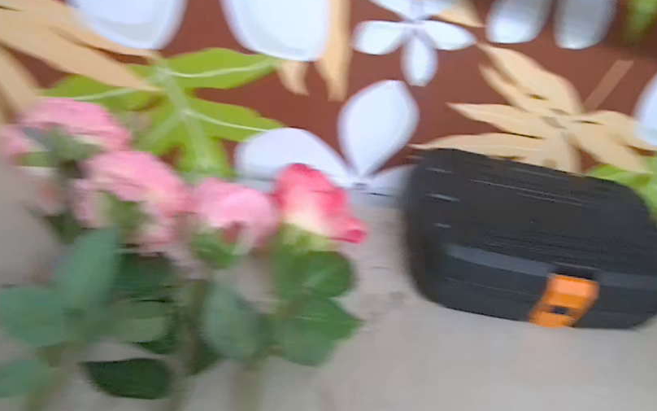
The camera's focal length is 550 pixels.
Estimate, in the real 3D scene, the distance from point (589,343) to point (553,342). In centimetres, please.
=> 3.7 centimetres
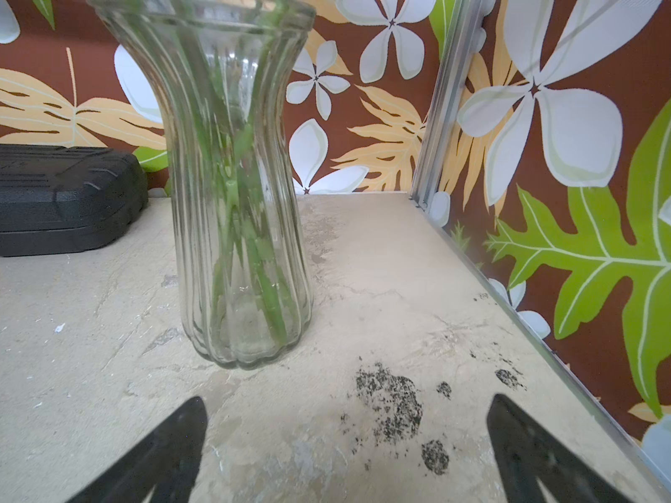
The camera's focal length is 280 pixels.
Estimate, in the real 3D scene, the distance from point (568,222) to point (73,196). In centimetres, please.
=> 50.4 centimetres
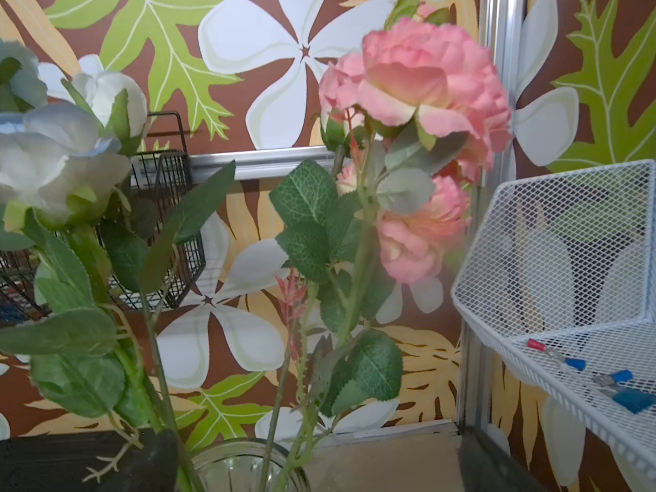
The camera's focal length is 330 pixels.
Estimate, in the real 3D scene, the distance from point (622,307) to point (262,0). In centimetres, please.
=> 43.8 centimetres
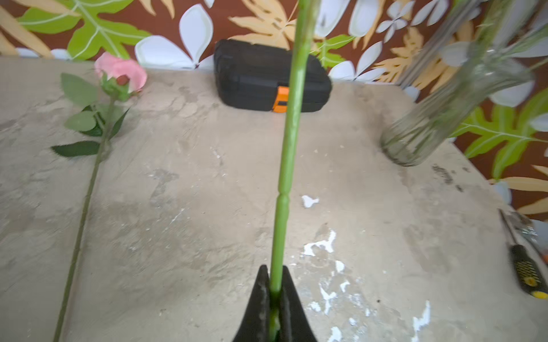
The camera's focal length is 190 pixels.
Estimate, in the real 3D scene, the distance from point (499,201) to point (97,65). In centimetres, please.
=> 87.9 centimetres
